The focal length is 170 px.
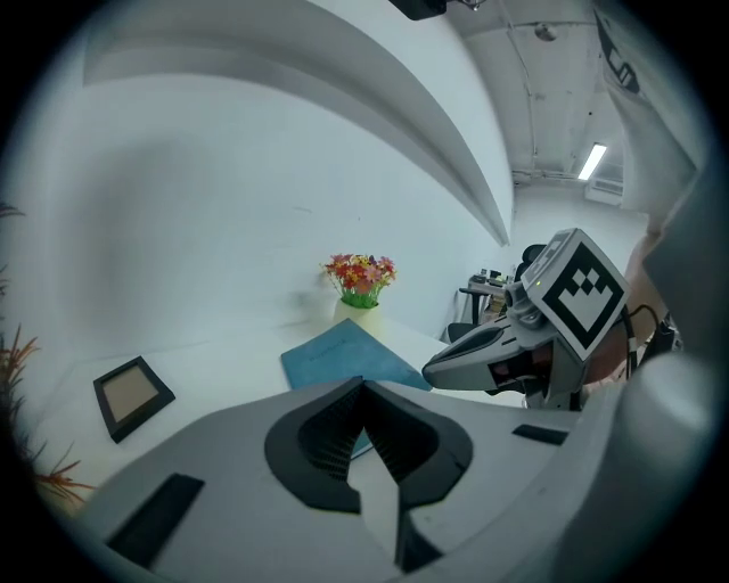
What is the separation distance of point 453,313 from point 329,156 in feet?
4.33

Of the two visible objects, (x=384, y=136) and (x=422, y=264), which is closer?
(x=384, y=136)

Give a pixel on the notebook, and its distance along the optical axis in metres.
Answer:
(341, 354), 0.259 metres

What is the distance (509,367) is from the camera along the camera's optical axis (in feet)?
0.33

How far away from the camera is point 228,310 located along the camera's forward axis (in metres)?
0.29

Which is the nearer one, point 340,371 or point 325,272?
point 340,371

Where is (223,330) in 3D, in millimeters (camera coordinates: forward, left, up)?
(291, 293, -81)

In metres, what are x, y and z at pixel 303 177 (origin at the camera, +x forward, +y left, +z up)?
(0.327, 0.138, 0.254)

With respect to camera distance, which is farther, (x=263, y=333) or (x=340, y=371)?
(x=263, y=333)

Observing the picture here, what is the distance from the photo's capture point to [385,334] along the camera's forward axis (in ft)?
1.35

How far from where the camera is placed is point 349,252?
0.47 meters

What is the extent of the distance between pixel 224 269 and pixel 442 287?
1.01m

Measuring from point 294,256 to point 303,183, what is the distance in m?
0.17

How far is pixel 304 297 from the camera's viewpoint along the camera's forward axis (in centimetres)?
40.7

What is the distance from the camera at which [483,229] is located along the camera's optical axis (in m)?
1.45

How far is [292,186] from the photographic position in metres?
0.32

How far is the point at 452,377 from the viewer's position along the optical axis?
132mm

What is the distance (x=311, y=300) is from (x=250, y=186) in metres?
0.29
